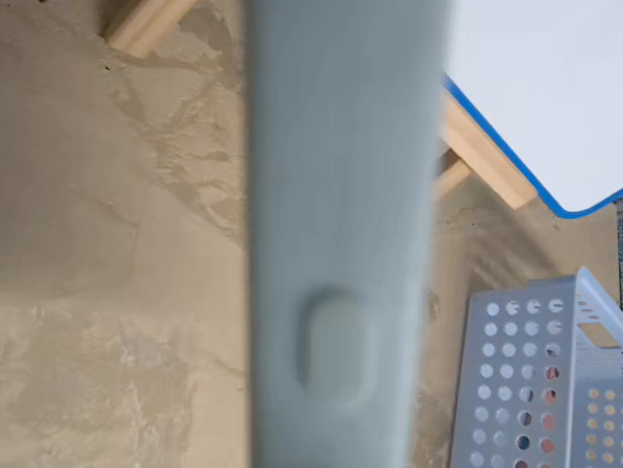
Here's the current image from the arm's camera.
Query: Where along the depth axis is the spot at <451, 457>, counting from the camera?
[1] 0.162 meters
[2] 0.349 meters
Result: 2
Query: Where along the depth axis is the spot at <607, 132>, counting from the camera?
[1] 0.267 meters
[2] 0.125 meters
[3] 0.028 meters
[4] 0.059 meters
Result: 1
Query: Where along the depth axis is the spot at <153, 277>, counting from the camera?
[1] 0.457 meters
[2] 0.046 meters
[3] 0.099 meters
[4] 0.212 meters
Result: 4
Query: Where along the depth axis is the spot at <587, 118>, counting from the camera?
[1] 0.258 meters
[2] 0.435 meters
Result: 1
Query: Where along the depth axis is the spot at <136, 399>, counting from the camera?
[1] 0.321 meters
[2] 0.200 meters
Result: 2
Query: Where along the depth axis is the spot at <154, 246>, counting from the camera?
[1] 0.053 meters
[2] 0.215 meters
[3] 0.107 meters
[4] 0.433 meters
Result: 2
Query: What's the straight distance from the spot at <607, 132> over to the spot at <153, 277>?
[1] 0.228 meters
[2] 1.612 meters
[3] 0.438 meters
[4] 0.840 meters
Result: 1
